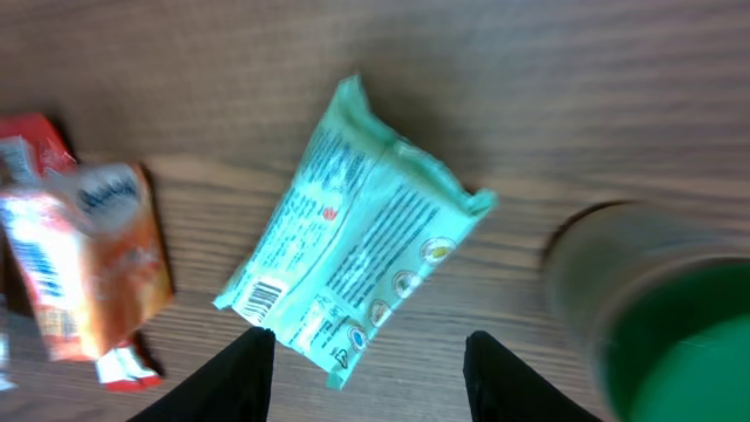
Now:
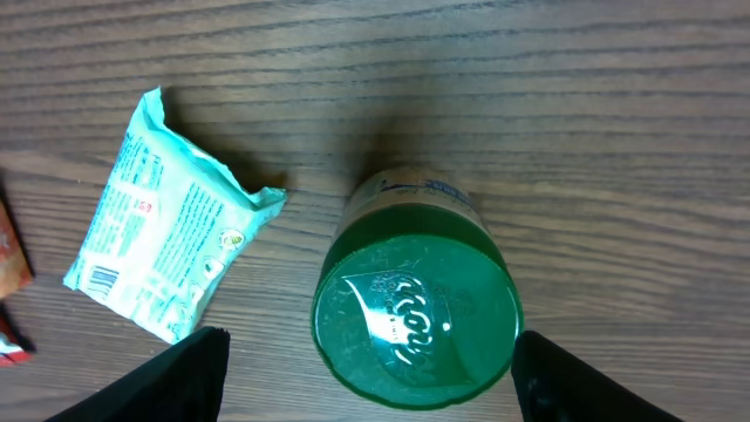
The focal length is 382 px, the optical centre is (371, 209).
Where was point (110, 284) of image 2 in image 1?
[270, 303]
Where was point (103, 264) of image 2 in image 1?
[267, 280]
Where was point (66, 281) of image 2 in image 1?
[219, 300]
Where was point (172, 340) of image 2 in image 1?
[333, 368]
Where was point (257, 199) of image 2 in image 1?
[472, 204]
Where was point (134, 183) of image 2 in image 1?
[323, 185]
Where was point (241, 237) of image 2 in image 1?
[452, 248]
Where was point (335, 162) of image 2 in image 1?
[541, 161]
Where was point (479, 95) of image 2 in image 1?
[735, 76]
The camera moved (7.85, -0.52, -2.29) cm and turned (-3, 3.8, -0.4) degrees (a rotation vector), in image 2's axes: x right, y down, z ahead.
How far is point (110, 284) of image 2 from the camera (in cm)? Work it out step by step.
In image 1: (270, 303)
Lens distortion: small
Corrected for the turn = (270, 303) rotated by (3, -3.8, 0.4) degrees = (243, 283)
Parallax in x = 243 - 110 = 133 px
Pixels from centre = 243 - 371 = -128 px
Depth = (focal length · move right - pixels from centre · move ahead) / parallax = (382 · 7.85 - (-128) · (-2.29)) / 133 = (2998.7 - 293.12) / 133 = 2705.58 / 133 = 20.3 cm
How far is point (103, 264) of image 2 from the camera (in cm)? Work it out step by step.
In image 1: (267, 280)
Lens distortion: small
Corrected for the turn = (267, 280) rotated by (3, -3.8, 0.4) degrees = (240, 260)
Parallax in x = 240 - 103 = 137 px
Pixels from centre = 240 - 371 = -131 px
Depth = (focal length · move right - pixels from centre · move ahead) / parallax = (382 · 7.85 - (-131) · (-2.29)) / 137 = (2998.7 - 299.99) / 137 = 2698.71 / 137 = 19.7 cm
